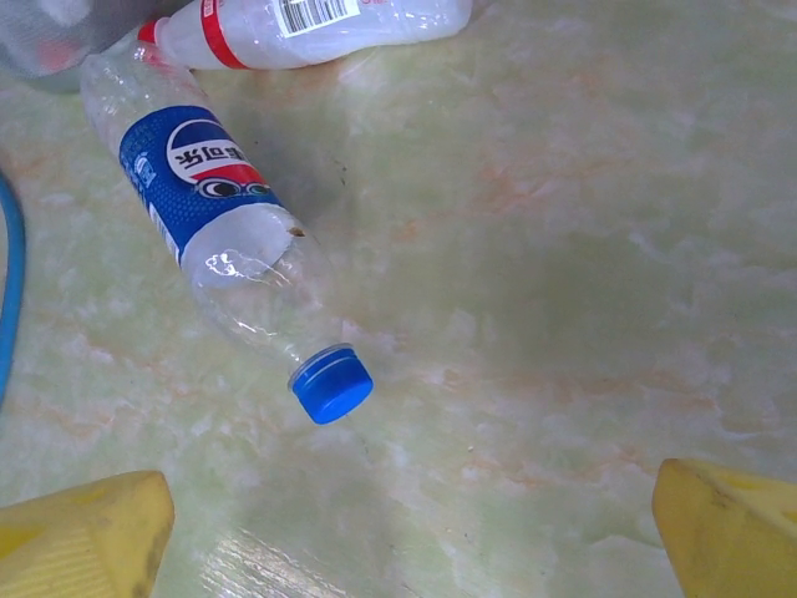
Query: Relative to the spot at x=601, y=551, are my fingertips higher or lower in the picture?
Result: higher
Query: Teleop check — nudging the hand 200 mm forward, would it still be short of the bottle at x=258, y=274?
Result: no
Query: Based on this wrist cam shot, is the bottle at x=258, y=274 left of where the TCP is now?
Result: yes
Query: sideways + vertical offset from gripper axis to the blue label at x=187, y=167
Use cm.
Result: 10.1 to the left, 3.4 up
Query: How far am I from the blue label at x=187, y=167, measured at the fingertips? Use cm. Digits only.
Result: 19.1
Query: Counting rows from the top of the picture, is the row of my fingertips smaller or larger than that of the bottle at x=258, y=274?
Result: larger
